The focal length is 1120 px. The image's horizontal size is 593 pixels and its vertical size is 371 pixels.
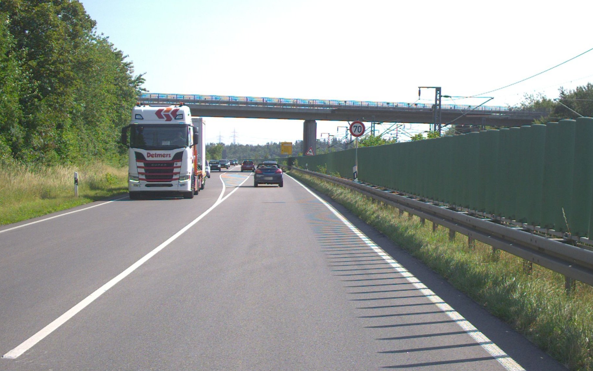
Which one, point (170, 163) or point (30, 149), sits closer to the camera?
point (170, 163)

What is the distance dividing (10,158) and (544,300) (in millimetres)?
34006

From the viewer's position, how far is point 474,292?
12955 millimetres

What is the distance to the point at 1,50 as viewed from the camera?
41047 mm

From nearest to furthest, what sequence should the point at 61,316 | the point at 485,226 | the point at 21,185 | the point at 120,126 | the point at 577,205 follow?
the point at 61,316, the point at 577,205, the point at 485,226, the point at 21,185, the point at 120,126

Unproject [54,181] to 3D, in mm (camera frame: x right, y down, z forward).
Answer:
(-9028, -153, 41696)

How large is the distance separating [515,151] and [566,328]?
5993 millimetres

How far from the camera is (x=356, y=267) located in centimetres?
1596

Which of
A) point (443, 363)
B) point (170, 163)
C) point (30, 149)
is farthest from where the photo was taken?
point (30, 149)

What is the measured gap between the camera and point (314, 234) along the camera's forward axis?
22.6 metres

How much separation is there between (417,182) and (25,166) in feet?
73.6

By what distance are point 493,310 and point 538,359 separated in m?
2.75

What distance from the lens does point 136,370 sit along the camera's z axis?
318 inches

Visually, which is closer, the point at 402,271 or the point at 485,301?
the point at 485,301

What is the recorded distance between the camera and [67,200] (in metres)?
37.4

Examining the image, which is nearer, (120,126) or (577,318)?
(577,318)

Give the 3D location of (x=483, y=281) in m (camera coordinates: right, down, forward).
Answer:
(2.16, 1.10, 12.92)

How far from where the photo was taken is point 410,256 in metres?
17.5

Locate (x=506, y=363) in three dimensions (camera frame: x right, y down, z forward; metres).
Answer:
(1.57, 1.31, 8.34)

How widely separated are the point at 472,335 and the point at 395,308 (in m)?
1.82

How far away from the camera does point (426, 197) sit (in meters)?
24.2

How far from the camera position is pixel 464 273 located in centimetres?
1439

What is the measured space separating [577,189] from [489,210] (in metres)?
4.64
